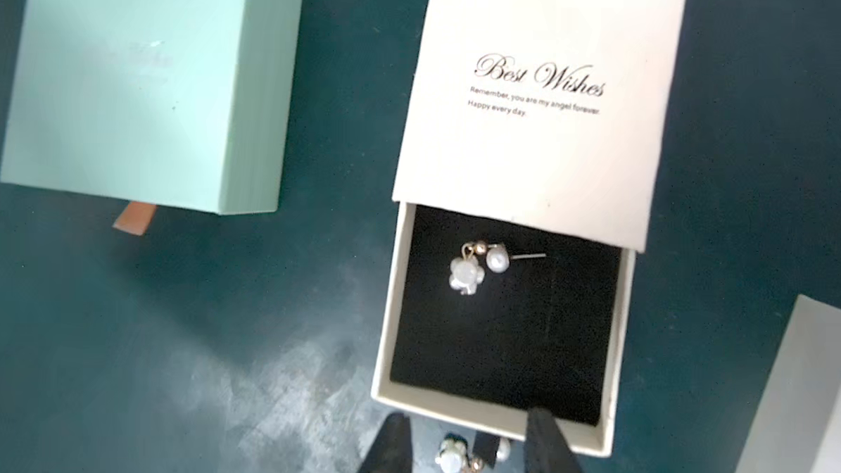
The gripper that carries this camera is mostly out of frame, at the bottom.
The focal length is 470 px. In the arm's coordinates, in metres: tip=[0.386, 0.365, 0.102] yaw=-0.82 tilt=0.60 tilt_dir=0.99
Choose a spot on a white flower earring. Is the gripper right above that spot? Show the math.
White flower earring: at (464, 272)
Spot straight below the gripper: (482, 358)
Error right in the picture ≈ -0.006 m
Error up in the picture ≈ 0.027 m
Picture right, in the arm's axes = (cos(yaw), sin(yaw)) = (cos(-0.82), sin(-0.82)) = (0.682, -0.731)
Picture up, in the arm's axes = (-sin(yaw), cos(yaw)) = (0.731, 0.682)
Move = error right × picture right + error up × picture up = -0.006 × (0.682, -0.731) + 0.027 × (0.731, 0.682) = (0.016, 0.023) m
New position = tip + move = (0.386, 0.365) + (0.016, 0.023) = (0.402, 0.388) m
Length of the move = √(0.016² + 0.023²) = 0.028 m
Lined up (within 0.02 m)? 0.028 ≥ 0.02, so no
